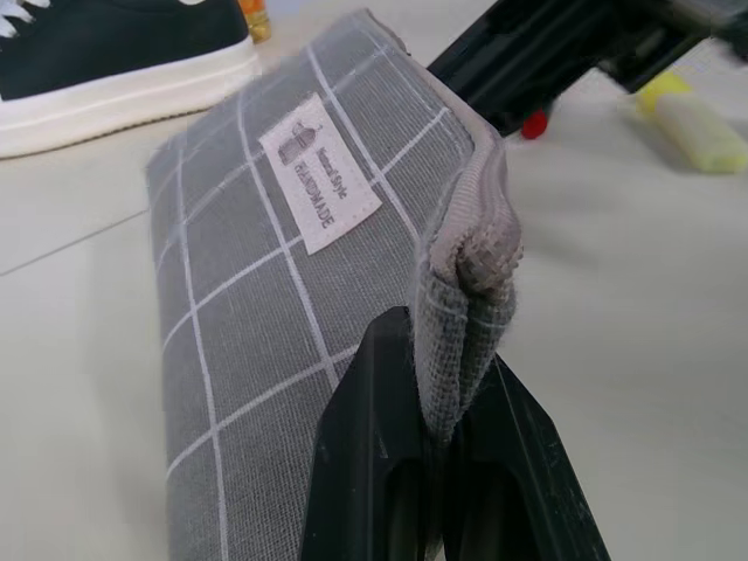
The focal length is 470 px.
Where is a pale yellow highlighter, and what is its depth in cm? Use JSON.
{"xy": [692, 113], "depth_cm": 27.3}
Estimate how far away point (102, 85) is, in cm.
32.5
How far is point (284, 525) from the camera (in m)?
0.096
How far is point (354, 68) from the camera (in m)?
0.152
